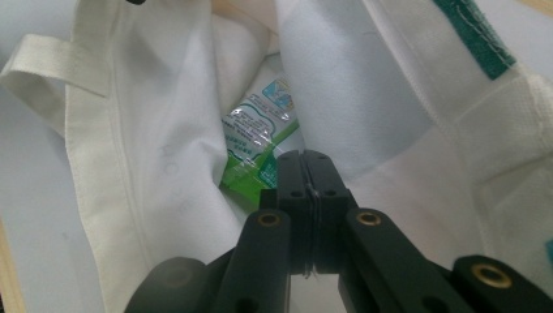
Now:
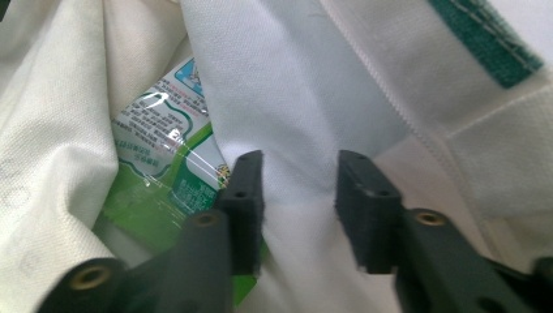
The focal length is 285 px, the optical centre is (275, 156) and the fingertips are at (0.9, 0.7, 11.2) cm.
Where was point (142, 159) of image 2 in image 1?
[239, 148]
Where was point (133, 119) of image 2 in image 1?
[236, 121]
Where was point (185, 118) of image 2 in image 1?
[270, 122]
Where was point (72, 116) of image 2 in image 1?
[203, 119]
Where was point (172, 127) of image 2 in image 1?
[262, 128]
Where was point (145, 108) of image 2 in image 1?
[243, 114]
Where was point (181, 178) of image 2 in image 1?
[268, 162]
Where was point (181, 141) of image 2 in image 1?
[269, 138]
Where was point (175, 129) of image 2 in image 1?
[264, 130]
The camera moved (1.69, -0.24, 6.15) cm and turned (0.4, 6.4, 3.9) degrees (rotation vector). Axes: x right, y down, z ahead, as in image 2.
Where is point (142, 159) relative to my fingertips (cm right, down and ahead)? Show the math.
Match in image 1: (239, 148)
Lens distortion: small
Without the rotation = (239, 148) rotated by (-0.4, -6.4, -3.9) degrees = (206, 153)
Shift in x = 206 - 142 = 64 px
Pixels from centre = 206 - 275 = -69 px
Depth = (focal length * move right - pixels from centre * move ahead) / shift = (285 * 1.69 - (-69) * 6.15) / 64 = (481.65 - (-424.35)) / 64 = 906 / 64 = 14.2 cm
Right of the camera = (x - centre x) * depth / focal length = (142 - 275) * 14.2 / 285 = -6.6 cm
Down from the camera = (y - centre y) * depth / focal length = (159 - 156) * 14.2 / 285 = 0.1 cm
Offset = (right, down, depth) - fingertips = (-6.6, 0.1, 14.2) - (0.9, 0.7, 11.2) = (-7.5, -0.6, 3.0) cm
Would the fingertips close on that exact spot? no
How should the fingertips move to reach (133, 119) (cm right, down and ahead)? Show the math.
Match in image 1: (236, 121)
Lens distortion: small
Without the rotation = (236, 121) rotated by (-0.4, -6.4, -3.9) degrees = (201, 126)
Shift in x = 201 - 133 = 68 px
Pixels from centre = 201 - 275 = -74 px
Depth = (focal length * move right - pixels from centre * move ahead) / shift = (285 * 1.69 - (-74) * 6.15) / 68 = (481.65 - (-455.1)) / 68 = 936.75 / 68 = 13.8 cm
Right of the camera = (x - centre x) * depth / focal length = (133 - 275) * 13.8 / 285 = -6.9 cm
Down from the camera = (y - centre y) * depth / focal length = (119 - 156) * 13.8 / 285 = -1.8 cm
Offset = (right, down, depth) - fingertips = (-6.9, -1.8, 13.8) - (0.9, 0.7, 11.2) = (-7.8, -2.5, 2.6) cm
Would the fingertips close on that exact spot? no
